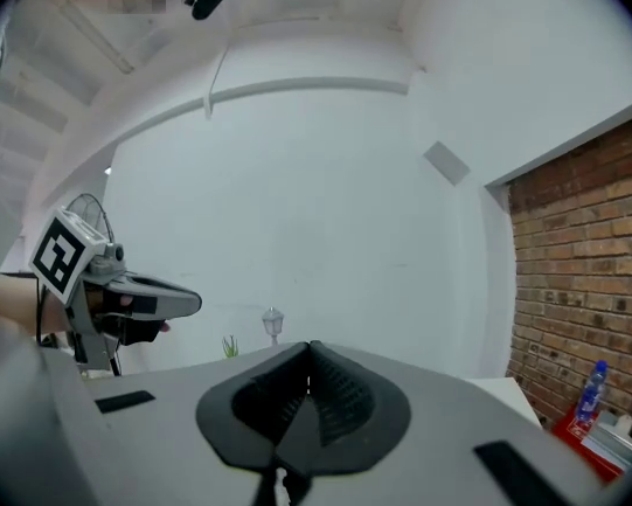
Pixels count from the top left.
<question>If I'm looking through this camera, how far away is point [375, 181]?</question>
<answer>89.7 cm</answer>
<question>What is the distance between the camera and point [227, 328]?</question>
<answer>86.8 cm</answer>
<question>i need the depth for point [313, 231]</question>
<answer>88.6 cm</answer>
